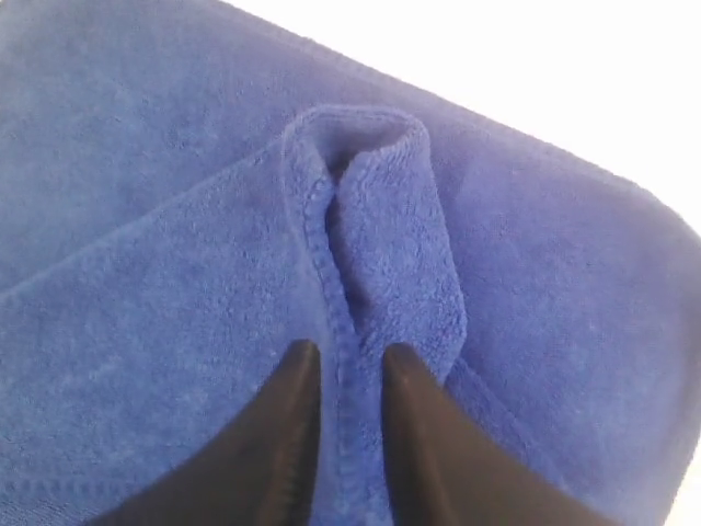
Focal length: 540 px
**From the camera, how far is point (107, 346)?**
0.184 metres

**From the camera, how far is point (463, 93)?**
0.202 metres

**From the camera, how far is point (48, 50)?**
0.205 metres

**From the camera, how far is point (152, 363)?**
0.183 metres

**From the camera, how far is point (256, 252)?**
0.189 metres

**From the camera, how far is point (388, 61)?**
0.205 metres

